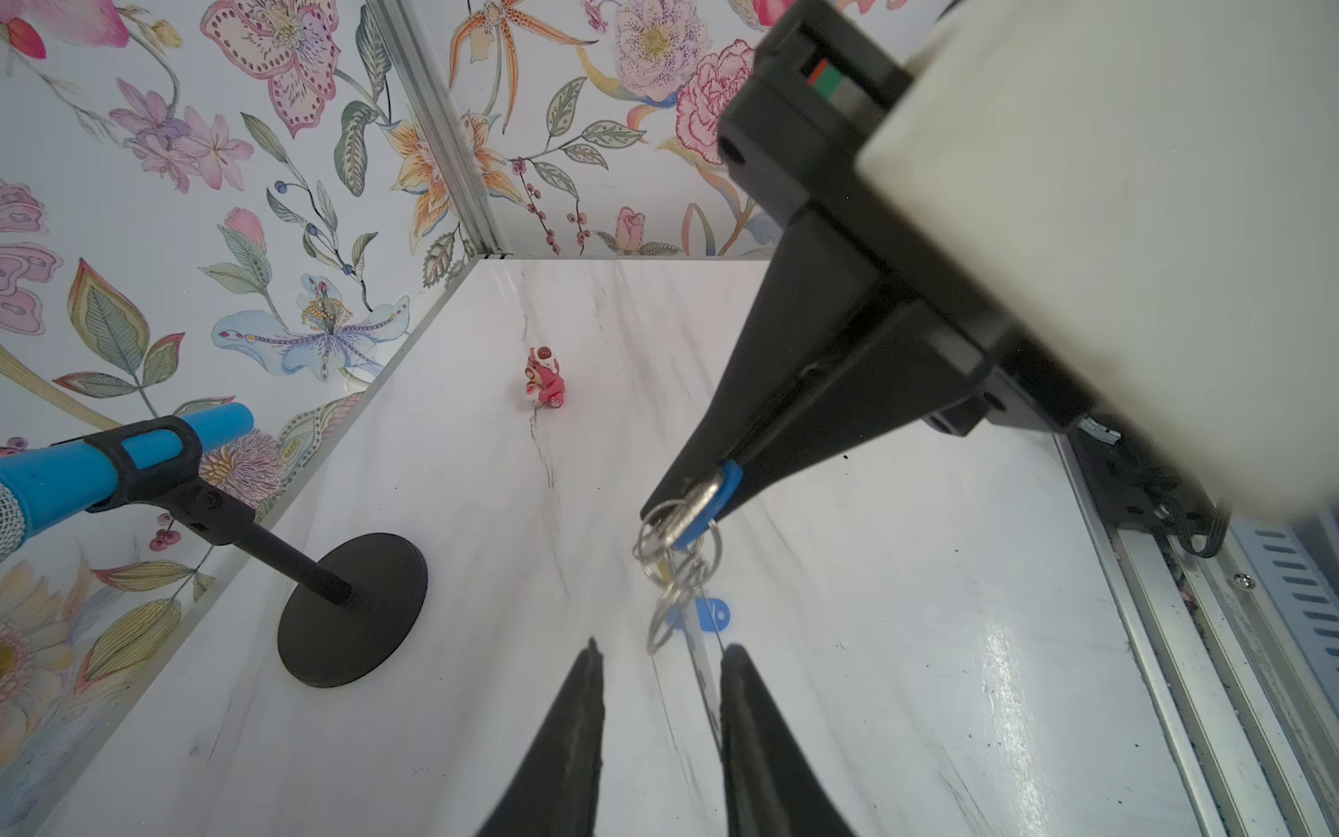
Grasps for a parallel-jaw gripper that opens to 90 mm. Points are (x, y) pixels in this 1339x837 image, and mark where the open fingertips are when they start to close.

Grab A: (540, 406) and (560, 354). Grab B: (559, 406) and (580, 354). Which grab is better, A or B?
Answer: A

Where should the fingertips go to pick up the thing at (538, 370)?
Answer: [[515, 392], [575, 368]]

